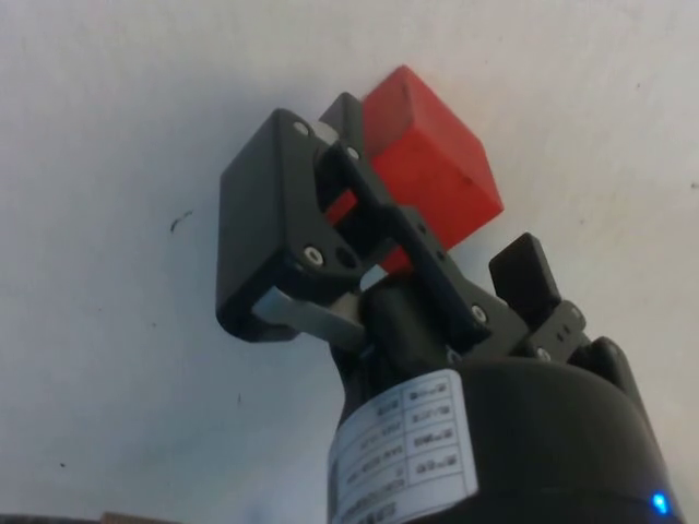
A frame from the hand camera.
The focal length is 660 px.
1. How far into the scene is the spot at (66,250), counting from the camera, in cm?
approximately 30.8 cm
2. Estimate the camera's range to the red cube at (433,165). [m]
approximately 0.219 m
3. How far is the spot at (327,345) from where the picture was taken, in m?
approximately 0.350 m
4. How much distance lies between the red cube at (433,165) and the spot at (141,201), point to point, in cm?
approximately 13.8 cm
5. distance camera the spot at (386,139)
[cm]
approximately 22.1 cm
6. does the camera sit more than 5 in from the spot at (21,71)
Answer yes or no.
yes
